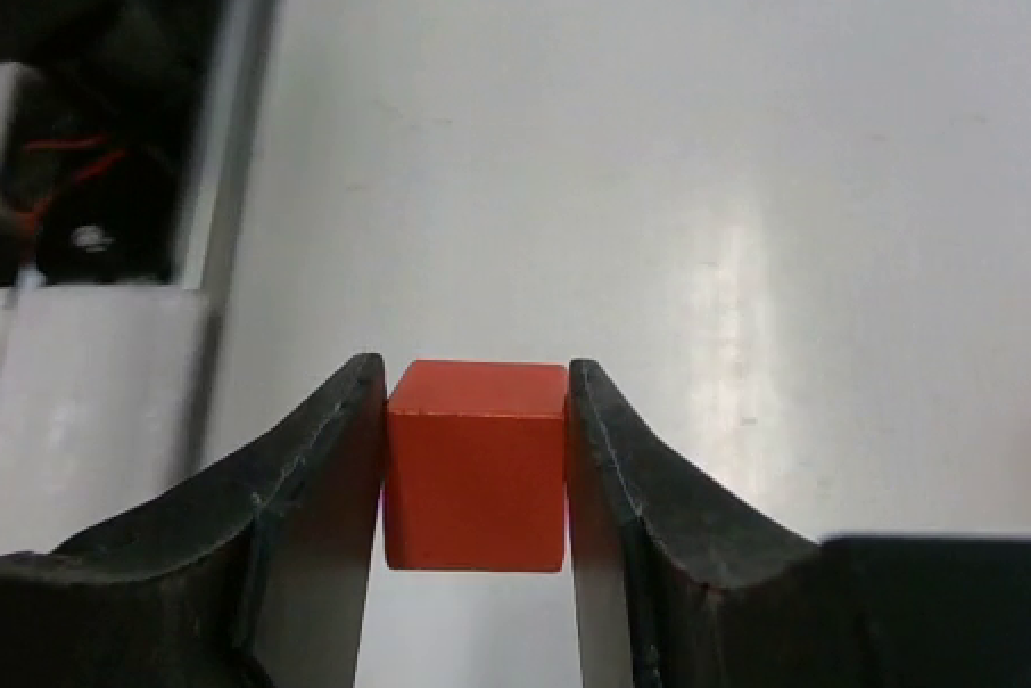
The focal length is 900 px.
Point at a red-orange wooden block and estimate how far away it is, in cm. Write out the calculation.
Location: (476, 429)
Edges: (473, 568), (478, 363)
Span in the image = √((478 − 473)² + (568 − 363)²) = 205 px
Actual span ≈ 3.4 cm
Depth = focal length × actual span ÷ span in the image = 900 × 3.4 ÷ 205 = 14.9 cm
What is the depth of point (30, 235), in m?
0.413
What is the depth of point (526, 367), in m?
0.155
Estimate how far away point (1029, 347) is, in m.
0.321
